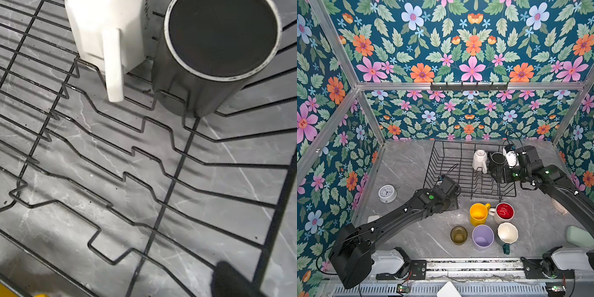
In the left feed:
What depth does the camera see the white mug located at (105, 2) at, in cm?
Approximately 20.9 cm.
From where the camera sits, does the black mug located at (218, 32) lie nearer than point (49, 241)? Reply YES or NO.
YES
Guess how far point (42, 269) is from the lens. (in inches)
It's roughly 11.9 in from the lens.
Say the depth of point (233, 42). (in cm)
About 21.7 cm.
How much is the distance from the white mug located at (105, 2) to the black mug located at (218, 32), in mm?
Somewhere around 85 mm.
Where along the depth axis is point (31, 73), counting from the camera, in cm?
About 33.6 cm.
